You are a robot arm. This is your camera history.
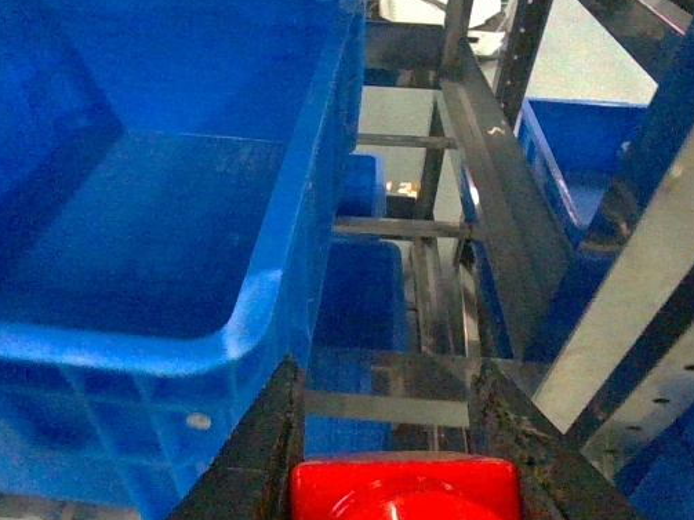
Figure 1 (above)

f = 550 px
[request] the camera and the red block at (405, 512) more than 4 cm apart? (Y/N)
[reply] Y
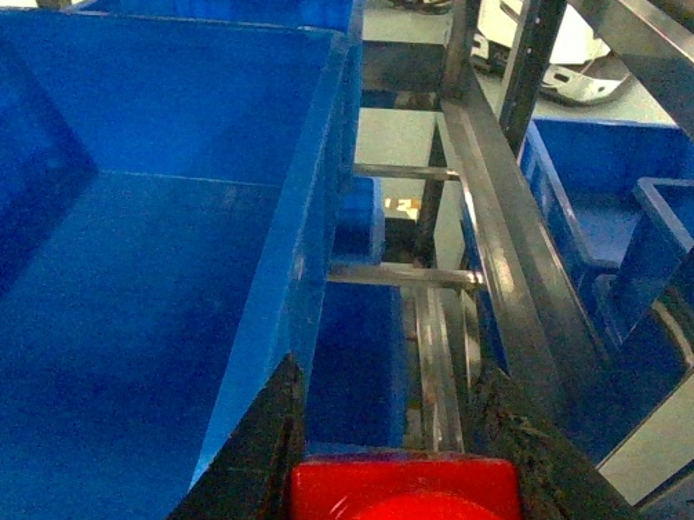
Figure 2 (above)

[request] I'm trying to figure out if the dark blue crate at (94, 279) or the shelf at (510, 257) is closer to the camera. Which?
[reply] the dark blue crate
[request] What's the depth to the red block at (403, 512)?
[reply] about 6.8 cm
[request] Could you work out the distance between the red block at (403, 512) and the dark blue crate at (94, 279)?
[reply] about 45.3 cm
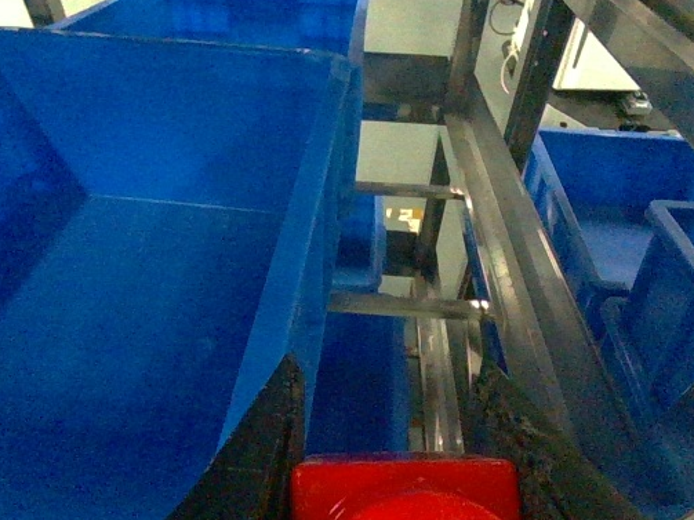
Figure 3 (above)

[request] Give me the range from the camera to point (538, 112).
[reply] about 87.0 cm
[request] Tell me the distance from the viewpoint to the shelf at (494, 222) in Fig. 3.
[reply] about 60.8 cm
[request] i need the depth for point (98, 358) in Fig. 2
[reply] about 40.6 cm
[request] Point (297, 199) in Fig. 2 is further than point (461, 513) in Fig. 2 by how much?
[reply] about 21.6 cm
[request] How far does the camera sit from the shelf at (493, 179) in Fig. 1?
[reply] about 63.6 cm
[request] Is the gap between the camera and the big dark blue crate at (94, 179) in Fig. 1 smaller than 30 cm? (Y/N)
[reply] N
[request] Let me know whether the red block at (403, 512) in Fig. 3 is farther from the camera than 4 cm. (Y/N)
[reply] Y
